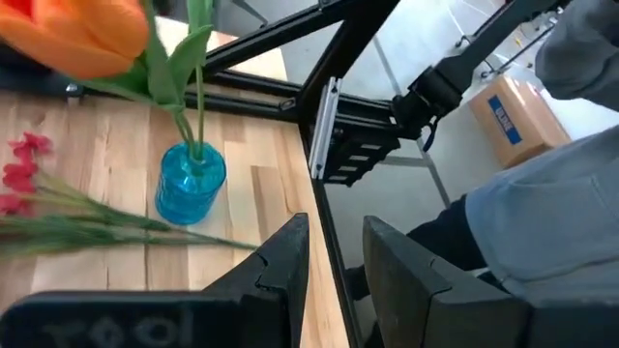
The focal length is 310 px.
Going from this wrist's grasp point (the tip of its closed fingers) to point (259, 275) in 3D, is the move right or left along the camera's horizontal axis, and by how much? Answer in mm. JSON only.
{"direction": "left", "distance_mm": 21}

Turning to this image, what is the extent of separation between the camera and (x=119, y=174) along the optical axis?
35.9 centimetres

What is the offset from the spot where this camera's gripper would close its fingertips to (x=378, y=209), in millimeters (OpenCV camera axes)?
(363, 163, 1633)

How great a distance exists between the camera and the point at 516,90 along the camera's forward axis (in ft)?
9.104

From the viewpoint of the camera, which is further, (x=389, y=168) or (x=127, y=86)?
(x=389, y=168)

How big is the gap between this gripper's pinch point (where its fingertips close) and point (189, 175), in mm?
237

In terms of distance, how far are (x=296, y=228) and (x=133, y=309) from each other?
2.30 inches

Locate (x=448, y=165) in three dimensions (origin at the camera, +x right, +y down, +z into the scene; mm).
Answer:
(1012, -80, 2309)

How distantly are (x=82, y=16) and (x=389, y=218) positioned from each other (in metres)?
1.756

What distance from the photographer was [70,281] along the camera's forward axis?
0.951 feet

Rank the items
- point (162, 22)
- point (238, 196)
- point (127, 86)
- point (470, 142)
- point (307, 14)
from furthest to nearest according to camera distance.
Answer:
point (470, 142) → point (162, 22) → point (238, 196) → point (307, 14) → point (127, 86)

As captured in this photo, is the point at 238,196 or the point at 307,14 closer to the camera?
the point at 307,14

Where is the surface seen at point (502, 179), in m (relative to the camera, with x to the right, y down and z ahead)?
(0.406, 0.006, 0.661)

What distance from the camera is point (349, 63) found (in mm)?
429

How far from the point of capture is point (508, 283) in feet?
2.066

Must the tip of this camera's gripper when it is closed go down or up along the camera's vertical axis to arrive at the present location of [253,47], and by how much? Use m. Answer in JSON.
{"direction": "up", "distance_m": 0.175}

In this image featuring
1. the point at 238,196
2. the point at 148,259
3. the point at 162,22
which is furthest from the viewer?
the point at 162,22

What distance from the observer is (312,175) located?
19.34 inches

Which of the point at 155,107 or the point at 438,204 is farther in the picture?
the point at 438,204

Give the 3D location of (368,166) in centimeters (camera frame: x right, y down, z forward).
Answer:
(12.7, -2.2, 70.3)

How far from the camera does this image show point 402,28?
313.7 centimetres

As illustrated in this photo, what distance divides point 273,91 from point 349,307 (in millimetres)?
353

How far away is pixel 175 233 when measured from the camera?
1.169ft

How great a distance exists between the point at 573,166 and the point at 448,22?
4.022 meters

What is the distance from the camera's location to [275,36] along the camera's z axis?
0.372 meters

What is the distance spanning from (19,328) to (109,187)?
1.198ft

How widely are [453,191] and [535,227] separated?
1689 millimetres
